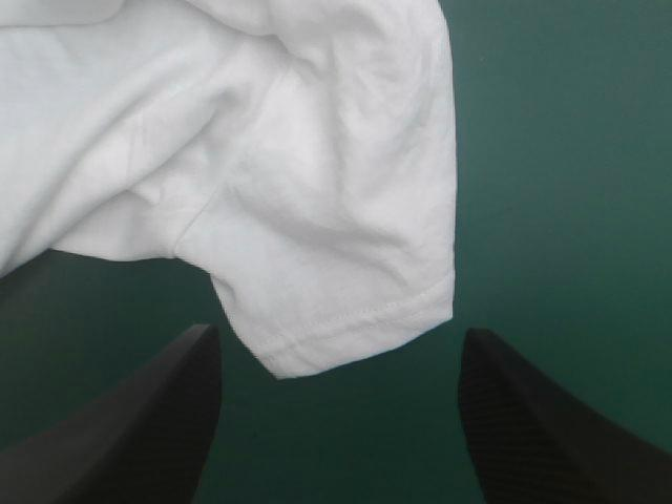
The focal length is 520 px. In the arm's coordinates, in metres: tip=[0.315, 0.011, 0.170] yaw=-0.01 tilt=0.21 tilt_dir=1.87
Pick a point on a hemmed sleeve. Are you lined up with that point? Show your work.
Hemmed sleeve: at (347, 232)
Spot straight below the gripper: (351, 274)
Gap right in the image ≈ -0.002 m
Gap up in the image ≈ 0.017 m
Image right, in the arm's axes = (cos(yaw), sin(yaw)) = (cos(-0.01), sin(-0.01)) = (1.000, -0.010)
Image up, in the arm's axes = (-sin(yaw), cos(yaw)) = (0.010, 1.000)
Move = gap right × image right + gap up × image up = -0.002 × (1.000, -0.010) + 0.017 × (0.010, 1.000) = (-0.002, 0.017) m
Goal = tip + move = (0.315, 0.011) + (-0.002, 0.017) = (0.313, 0.028) m
Distance to move = √((-0.002)² + 0.017²) = 0.017 m
Lined up (within 0.02 m)? 0.017 < 0.02, so yes
